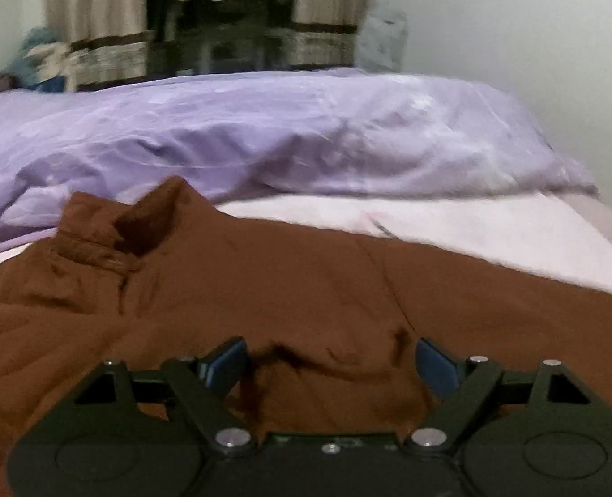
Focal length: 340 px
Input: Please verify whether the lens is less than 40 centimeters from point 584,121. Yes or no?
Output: no
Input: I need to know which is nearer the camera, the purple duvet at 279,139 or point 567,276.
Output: point 567,276
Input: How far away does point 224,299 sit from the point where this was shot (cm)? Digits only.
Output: 20.5
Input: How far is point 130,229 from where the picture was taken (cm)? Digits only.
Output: 24.2
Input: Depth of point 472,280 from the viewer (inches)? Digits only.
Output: 8.7
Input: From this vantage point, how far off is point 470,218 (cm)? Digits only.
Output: 35.1
